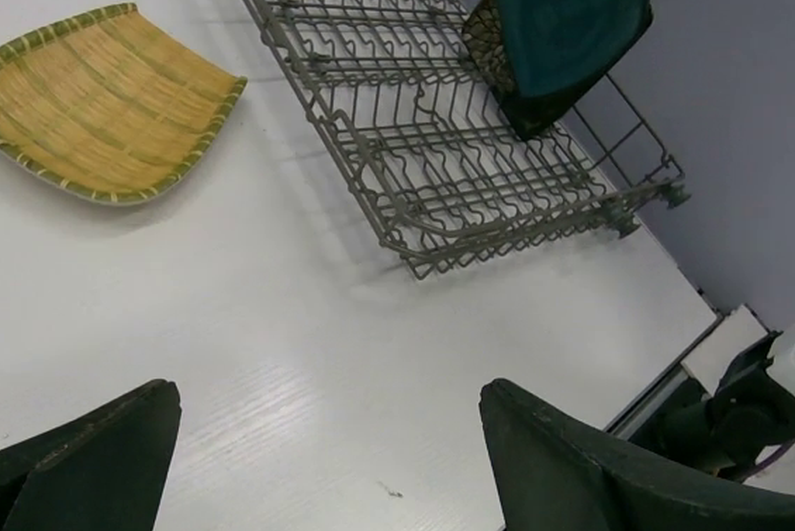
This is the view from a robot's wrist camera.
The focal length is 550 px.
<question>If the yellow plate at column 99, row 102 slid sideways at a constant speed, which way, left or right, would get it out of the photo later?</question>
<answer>right</answer>
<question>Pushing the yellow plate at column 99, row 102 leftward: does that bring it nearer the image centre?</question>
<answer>no</answer>
